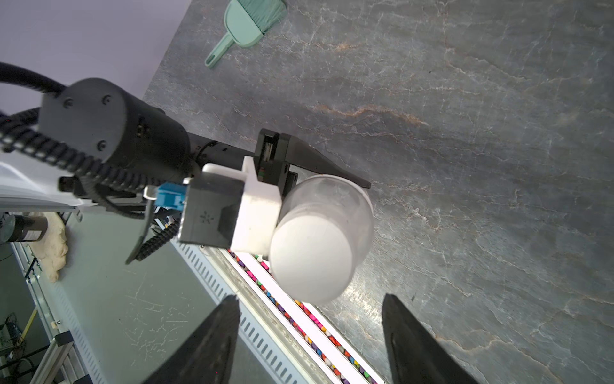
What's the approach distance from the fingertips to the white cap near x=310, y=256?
8 millimetres
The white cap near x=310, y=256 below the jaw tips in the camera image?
no
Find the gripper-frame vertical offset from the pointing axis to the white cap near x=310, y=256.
21 millimetres up
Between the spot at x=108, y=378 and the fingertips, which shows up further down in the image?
the spot at x=108, y=378
